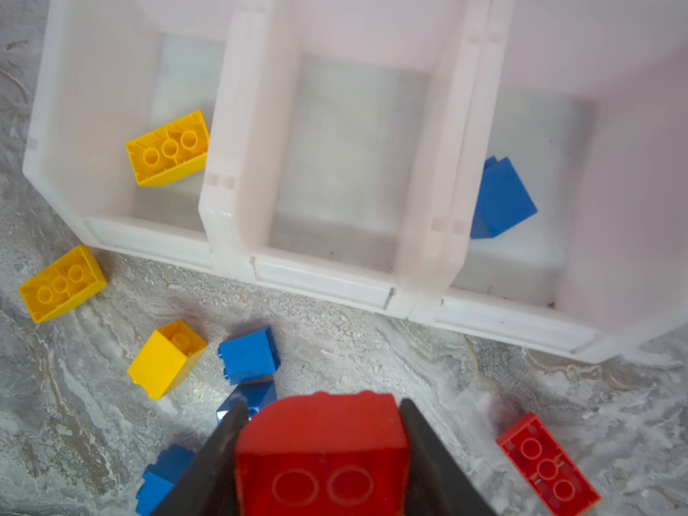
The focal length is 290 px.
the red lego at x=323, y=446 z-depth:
8 cm
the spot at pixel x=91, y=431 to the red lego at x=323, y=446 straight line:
28 cm
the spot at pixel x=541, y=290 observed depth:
23 cm
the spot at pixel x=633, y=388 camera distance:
23 cm
